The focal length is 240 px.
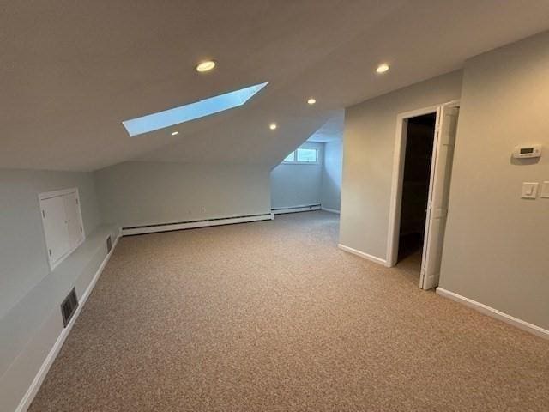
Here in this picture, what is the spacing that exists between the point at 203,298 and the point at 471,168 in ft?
9.65

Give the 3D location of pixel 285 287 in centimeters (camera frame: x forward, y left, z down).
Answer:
(281, -12, 94)

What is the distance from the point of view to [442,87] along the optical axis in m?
2.55

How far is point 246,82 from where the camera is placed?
208 cm

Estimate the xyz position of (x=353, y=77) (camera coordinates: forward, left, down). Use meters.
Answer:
(2.59, -0.85, -1.38)

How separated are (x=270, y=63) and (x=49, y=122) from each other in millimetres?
1469

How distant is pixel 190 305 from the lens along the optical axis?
245 cm

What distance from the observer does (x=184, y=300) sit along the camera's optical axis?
99.7 inches

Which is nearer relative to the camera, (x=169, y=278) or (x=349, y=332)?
(x=349, y=332)

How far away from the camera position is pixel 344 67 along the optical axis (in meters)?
2.35

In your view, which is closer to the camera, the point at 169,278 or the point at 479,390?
the point at 479,390

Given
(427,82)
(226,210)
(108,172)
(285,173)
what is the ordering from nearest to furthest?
1. (427,82)
2. (108,172)
3. (226,210)
4. (285,173)

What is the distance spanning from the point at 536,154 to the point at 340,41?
5.70 feet

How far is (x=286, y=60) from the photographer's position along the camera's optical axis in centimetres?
184

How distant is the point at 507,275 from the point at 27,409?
3.53 m

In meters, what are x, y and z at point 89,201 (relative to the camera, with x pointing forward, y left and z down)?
(4.20, 3.21, -0.08)

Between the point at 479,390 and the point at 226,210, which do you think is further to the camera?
the point at 226,210

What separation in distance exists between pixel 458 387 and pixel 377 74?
270 centimetres

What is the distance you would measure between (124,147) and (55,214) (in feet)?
3.55

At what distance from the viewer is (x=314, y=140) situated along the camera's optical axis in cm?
749

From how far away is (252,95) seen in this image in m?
2.88

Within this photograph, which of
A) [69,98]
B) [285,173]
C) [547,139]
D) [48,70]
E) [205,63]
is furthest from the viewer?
[285,173]

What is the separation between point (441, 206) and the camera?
103 inches
